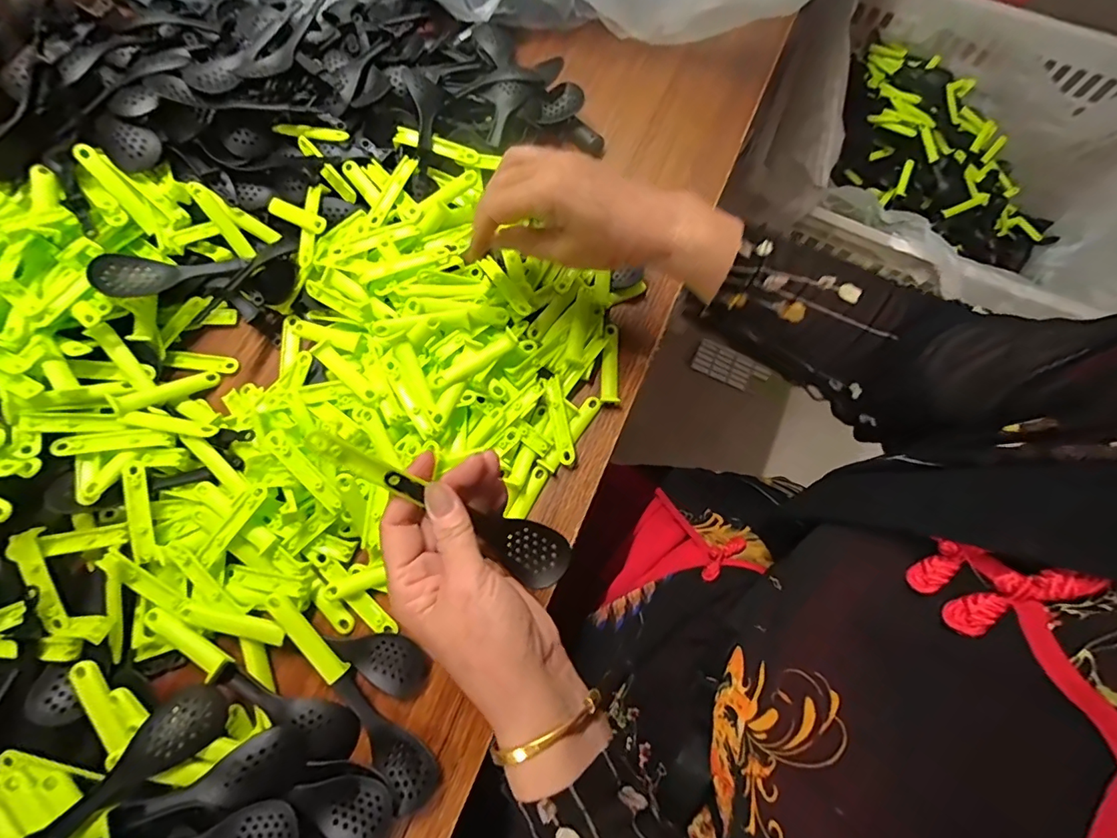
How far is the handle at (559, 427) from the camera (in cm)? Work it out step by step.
Opposite edges: (549, 378), (569, 467)
Actual size across the line of sight ≈ 7.7 cm
Size in pixels = √((569 − 549)² + (467 − 378)²) = 91 px
Focal length ≈ 500 px
Distance = focal length × actual size ÷ size in pixels = 500 × 7.7 ÷ 91 = 42.3 cm
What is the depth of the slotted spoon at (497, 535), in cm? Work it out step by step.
Opposite edges: (320, 429), (558, 583)
Actual size across the line of sight ≈ 16.9 cm
Size in pixels = √((558 − 320)² + (583 − 429)²) = 283 px
Distance = focal length × actual size ÷ size in pixels = 500 × 16.9 ÷ 283 = 29.9 cm
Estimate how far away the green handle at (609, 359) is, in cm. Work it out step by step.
Opposite edges: (608, 324), (610, 405)
Actual size across the line of sight ≈ 7.1 cm
Size in pixels = √((610 − 608)² + (405 − 324)²) = 81 px
Distance = focal length × actual size ÷ size in pixels = 500 × 7.1 ÷ 81 = 43.8 cm
